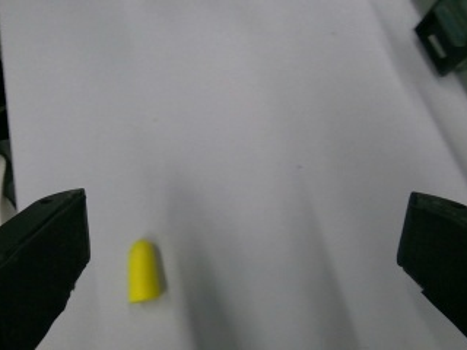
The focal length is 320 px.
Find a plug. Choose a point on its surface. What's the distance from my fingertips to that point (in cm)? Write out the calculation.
Where the fingertips would meet: at (236, 193), depth ≈ 11.2 cm
Plug: at (145, 271), depth ≈ 12.7 cm
Forward = object depth − fingertip depth = 12.7 − 11.2 = 1.5 cm
Right of the fingertips ≈ -3.5 cm
Down from the fingertips ≈ 3.2 cm
Total distance = √(forward² + right² + down²) = √(1.5² + (-3.5)² + 3.2²) = 5.0 cm
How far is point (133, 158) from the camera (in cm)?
15.2
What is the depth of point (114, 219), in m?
0.145
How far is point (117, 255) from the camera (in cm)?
14.0
